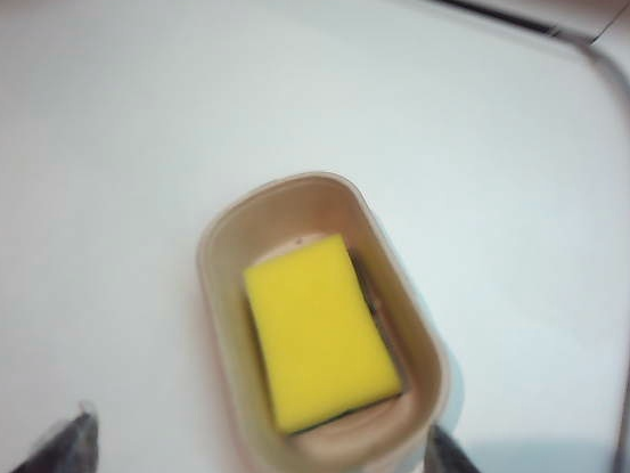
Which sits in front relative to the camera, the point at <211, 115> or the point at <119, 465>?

The point at <119, 465>.

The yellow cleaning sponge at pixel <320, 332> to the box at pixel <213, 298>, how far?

About 69 millimetres.

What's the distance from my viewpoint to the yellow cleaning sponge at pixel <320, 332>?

About 297 millimetres.

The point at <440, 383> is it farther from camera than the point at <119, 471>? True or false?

False.

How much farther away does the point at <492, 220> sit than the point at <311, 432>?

About 50 millimetres.

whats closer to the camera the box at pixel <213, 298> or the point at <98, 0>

The box at pixel <213, 298>.

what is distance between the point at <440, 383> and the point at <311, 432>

About 87 millimetres.

